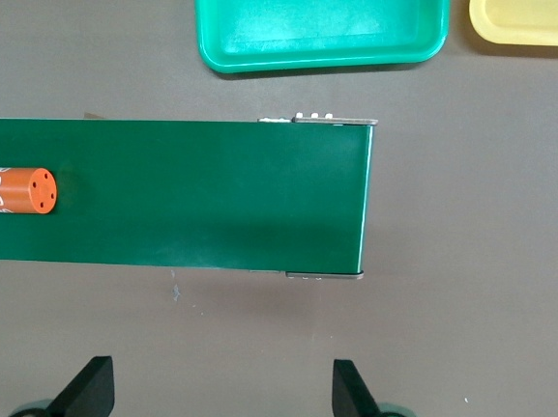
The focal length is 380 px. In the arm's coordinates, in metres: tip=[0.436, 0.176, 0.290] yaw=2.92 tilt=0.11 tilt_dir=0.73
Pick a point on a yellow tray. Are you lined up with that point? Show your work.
Yellow tray: at (503, 21)
Where the gripper would land: (251, 247)
Gap right in the picture ≈ 0.261 m
Gap up in the picture ≈ 0.226 m
Picture right, in the arm's axes = (cos(yaw), sin(yaw)) = (cos(2.92), sin(2.92)) = (-0.976, 0.220)
Picture up, in the arm's axes = (-sin(yaw), cos(yaw)) = (-0.220, -0.976)
Move = gap right × picture right + gap up × picture up = 0.261 × (-0.976, 0.220) + 0.226 × (-0.220, -0.976) = (-0.304, -0.163) m
Goal = tip + move = (0.436, 0.176) + (-0.304, -0.163) = (0.132, 0.013) m
Distance to move = √((-0.304)² + (-0.163)²) = 0.345 m
Lined up (within 0.02 m)? 0.345 ≥ 0.02, so no
